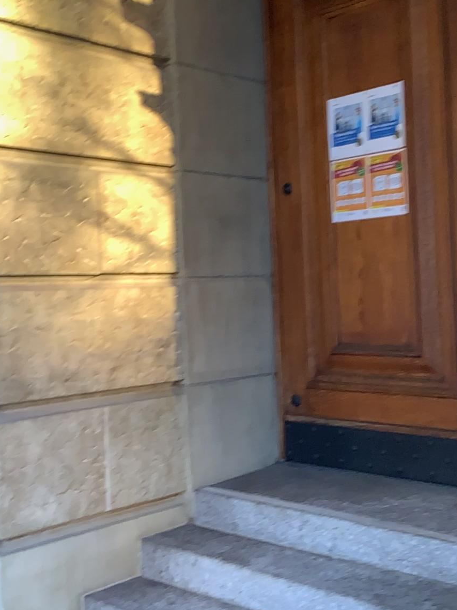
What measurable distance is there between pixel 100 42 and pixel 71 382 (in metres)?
1.50

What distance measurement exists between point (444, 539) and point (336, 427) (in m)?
1.14

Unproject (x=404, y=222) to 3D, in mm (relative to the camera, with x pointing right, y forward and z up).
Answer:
(801, 3880, 376)

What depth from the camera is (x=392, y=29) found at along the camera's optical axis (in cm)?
389

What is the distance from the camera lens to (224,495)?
3.93m

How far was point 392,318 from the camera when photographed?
3.95 meters

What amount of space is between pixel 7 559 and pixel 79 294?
109 centimetres

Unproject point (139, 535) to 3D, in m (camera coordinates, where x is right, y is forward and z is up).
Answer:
(-0.39, 3.81, -1.02)

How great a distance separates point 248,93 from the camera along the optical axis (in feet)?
14.3

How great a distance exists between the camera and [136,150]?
3.85 meters

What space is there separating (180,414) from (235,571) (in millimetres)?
840

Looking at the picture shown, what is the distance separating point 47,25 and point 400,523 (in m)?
2.46

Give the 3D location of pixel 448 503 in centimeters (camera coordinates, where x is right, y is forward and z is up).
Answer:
(88, 348, -79)

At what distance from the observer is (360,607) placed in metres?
2.99

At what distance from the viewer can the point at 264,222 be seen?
443 centimetres

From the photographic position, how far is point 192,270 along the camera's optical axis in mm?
4045

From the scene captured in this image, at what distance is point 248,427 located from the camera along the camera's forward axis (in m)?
4.31

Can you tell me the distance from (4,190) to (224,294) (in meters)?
1.29
